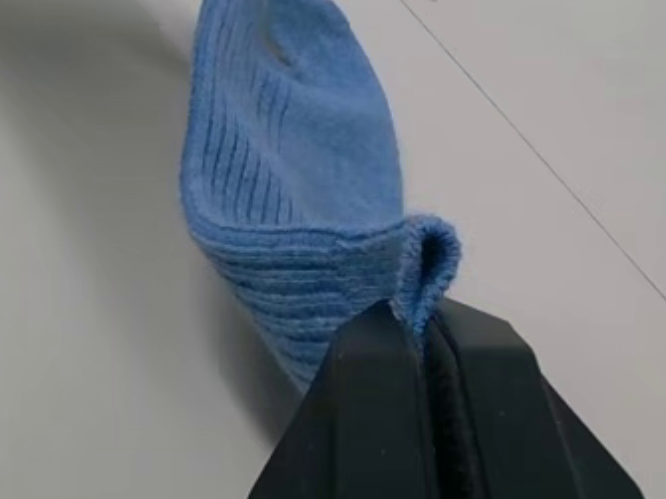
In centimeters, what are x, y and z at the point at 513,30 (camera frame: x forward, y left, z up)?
(31.2, -7.3, 8.8)

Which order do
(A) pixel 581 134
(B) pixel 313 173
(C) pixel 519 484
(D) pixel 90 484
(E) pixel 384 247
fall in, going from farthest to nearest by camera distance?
1. (A) pixel 581 134
2. (B) pixel 313 173
3. (D) pixel 90 484
4. (E) pixel 384 247
5. (C) pixel 519 484

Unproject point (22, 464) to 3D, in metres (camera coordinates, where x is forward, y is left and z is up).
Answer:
(0.147, 0.058, -0.040)

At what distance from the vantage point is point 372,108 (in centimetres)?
23.2

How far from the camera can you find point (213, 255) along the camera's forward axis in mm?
131

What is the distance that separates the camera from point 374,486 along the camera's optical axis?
0.062 meters

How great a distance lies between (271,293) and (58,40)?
14.5 cm

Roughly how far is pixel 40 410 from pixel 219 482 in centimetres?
3.8

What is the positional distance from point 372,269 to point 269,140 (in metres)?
0.096

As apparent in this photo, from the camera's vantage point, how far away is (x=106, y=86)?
222 mm

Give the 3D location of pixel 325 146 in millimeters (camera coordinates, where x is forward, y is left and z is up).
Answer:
(210, 2, 28)

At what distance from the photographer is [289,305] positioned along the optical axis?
0.121m

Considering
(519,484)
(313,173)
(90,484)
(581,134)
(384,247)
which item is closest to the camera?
(519,484)

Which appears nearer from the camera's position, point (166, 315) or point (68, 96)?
point (166, 315)

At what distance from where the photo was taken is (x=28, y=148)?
0.201m

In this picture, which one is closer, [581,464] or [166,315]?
[581,464]

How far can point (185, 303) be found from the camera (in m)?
0.180

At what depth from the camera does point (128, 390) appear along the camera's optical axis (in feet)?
0.531

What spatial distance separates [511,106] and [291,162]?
111 mm

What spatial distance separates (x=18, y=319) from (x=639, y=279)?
172 mm

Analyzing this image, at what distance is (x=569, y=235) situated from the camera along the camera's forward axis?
23.6 cm

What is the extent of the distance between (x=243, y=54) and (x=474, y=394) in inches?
5.78

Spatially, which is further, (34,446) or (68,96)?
(68,96)
